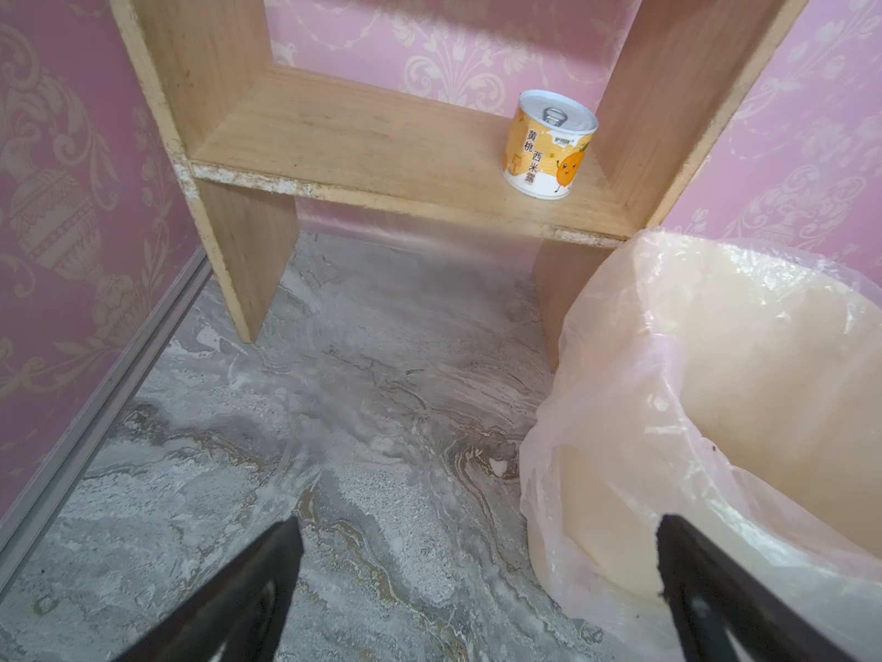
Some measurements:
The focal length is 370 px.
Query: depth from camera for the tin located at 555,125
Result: Close to 31.4 centimeters.
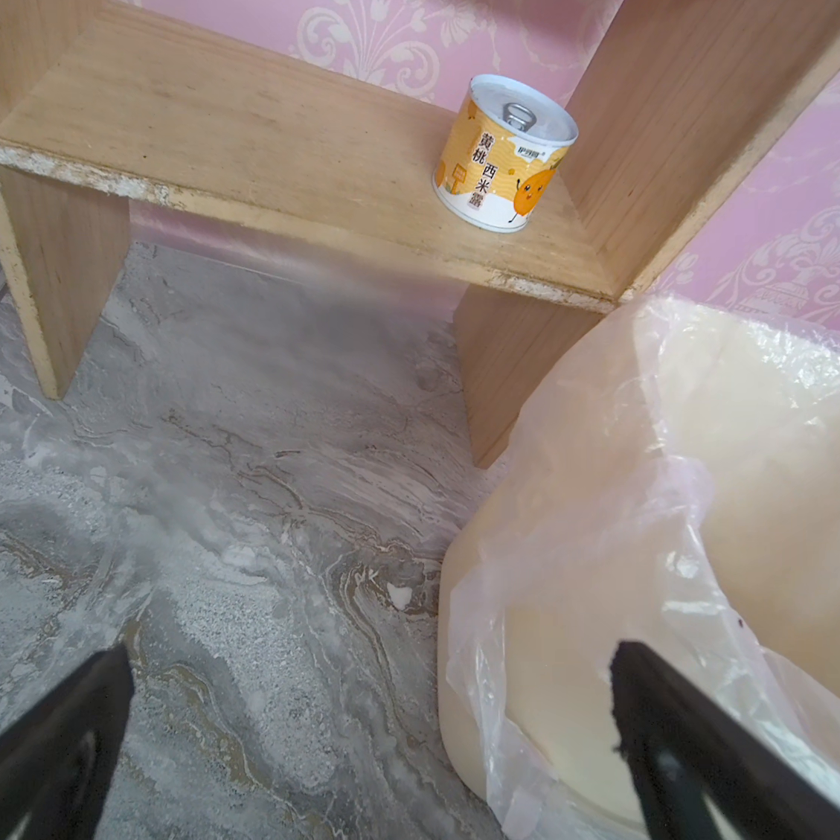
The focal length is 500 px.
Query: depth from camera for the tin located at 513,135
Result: Close to 29.4 centimeters.
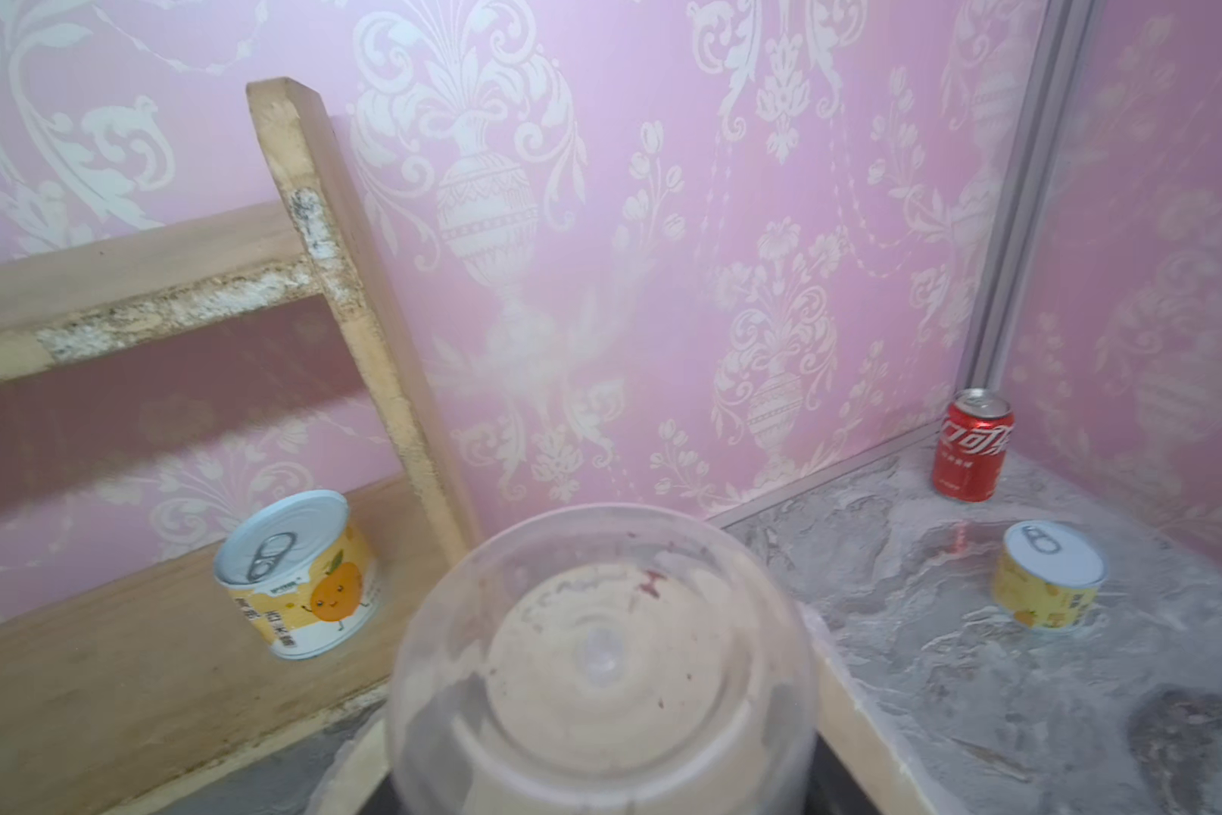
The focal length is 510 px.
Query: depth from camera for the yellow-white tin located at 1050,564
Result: Close to 45.6 centimeters.
